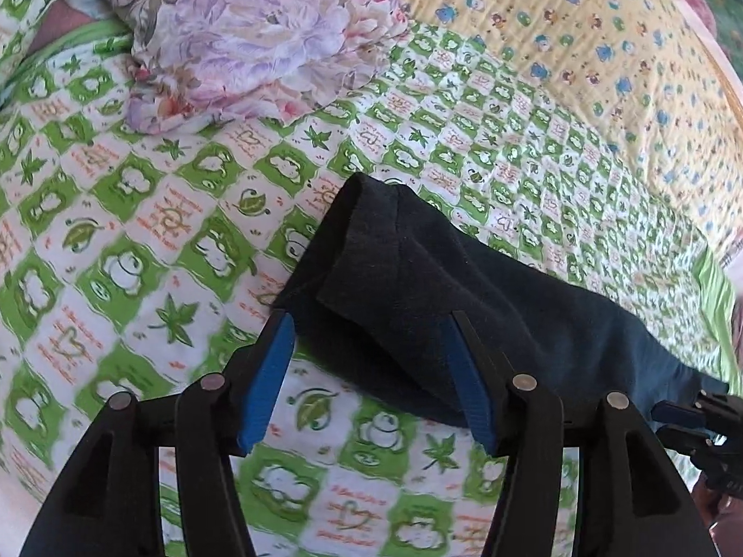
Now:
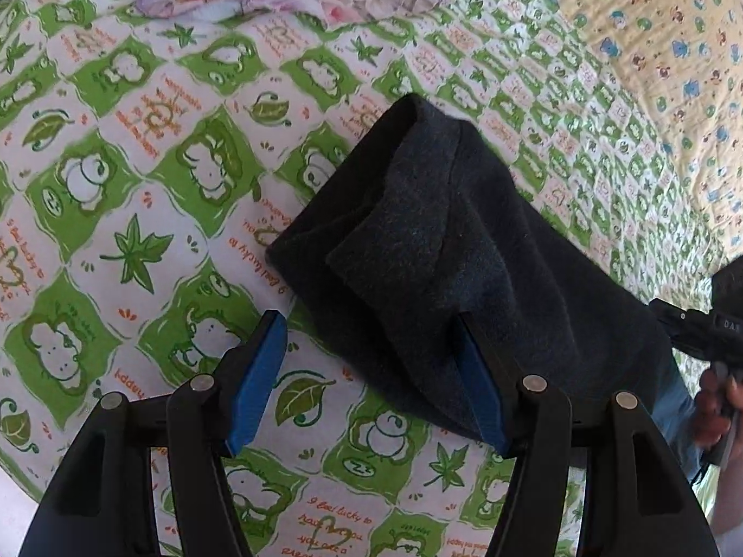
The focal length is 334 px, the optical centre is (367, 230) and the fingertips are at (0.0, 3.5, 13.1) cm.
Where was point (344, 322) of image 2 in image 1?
[335, 348]
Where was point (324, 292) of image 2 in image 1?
[319, 328]
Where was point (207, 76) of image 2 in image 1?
[201, 183]
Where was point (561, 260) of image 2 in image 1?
[507, 277]
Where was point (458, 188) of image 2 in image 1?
[405, 234]
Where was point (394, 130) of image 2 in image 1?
[348, 203]
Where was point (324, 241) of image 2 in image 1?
[312, 289]
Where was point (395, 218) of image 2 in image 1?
[358, 259]
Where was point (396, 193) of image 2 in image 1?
[355, 243]
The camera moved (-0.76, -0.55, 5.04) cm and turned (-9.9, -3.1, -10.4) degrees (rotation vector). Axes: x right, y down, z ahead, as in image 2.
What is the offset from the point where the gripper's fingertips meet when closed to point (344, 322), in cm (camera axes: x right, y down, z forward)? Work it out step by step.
Same point in image 1: (335, 348)
Lens distortion: too large to triangulate
Depth by eye ≈ 11.9 cm
Right of the camera = (x - centre x) * depth / focal length = (344 - 367) * 11.9 / 334 = -0.8 cm
Down from the camera = (y - centre y) * depth / focal length = (322 - 230) * 11.9 / 334 = 3.3 cm
Offset = (right, down, depth) - fingertips = (-0.8, 3.3, 11.9) - (0.0, 3.5, 13.1) = (-0.8, -0.2, -1.2) cm
Between the fingers? yes
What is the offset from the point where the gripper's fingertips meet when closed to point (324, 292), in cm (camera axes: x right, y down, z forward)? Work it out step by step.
Same point in image 1: (319, 328)
Lens distortion: too large to triangulate
Depth by eye ≈ 12.0 cm
Right of the camera = (x - centre x) * depth / focal length = (324 - 367) * 12.0 / 334 = -1.5 cm
Down from the camera = (y - centre y) * depth / focal length = (292 - 230) * 12.0 / 334 = 2.2 cm
Offset = (right, down, depth) - fingertips = (-1.5, 2.2, 12.0) - (0.0, 3.5, 13.1) = (-1.5, -1.3, -1.1) cm
Between the fingers? maybe
